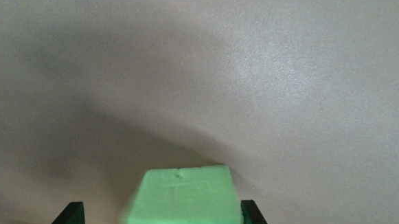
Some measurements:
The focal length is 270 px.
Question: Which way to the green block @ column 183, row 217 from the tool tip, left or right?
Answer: Right

